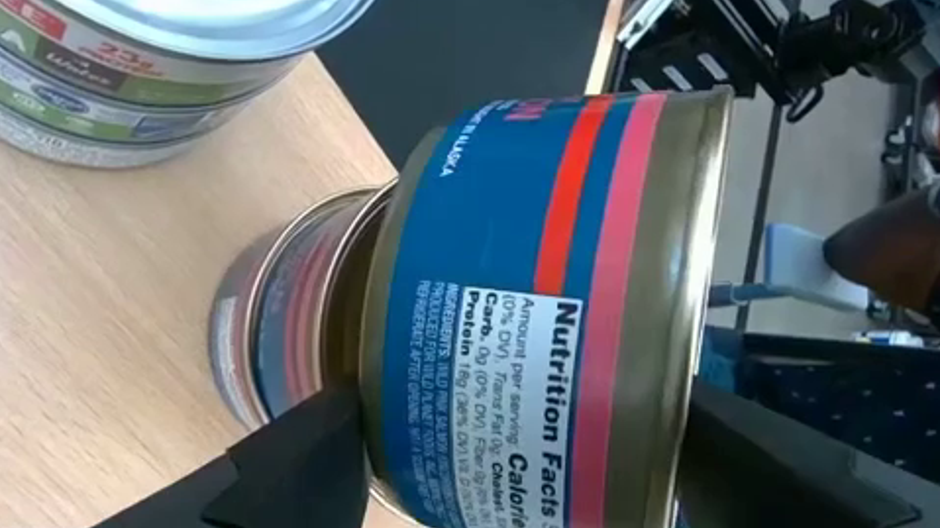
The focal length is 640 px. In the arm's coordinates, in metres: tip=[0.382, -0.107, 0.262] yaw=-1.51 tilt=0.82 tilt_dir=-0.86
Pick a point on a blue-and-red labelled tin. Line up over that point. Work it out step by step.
Blue-and-red labelled tin: pixel (556, 338)
Going straight down, the gripper lands at: (243, 391)
Error right in the picture ≈ -0.013 m, ignoring height (the point only appears right of the landing spot because of the viewpoint)
Error up in the picture ≈ 0.011 m
Picture right, in the arm's axes = (cos(yaw), sin(yaw)) = (cos(-1.51), sin(-1.51)) = (0.061, -0.998)
Picture up, in the arm's axes = (-sin(yaw), cos(yaw)) = (0.998, 0.061)
Move = error right * picture right + error up * picture up = -0.013 * (0.061, -0.998) + 0.011 * (0.998, 0.061) = (0.010, 0.014) m
New position = tip + move = (0.382, -0.107) + (0.010, 0.014) = (0.392, -0.093) m
Length of the move = sqrt(0.010^2 + 0.014^2) = 0.017 m
Lined up to begin with (within 0.02 m)? 0.017 < 0.02, so yes
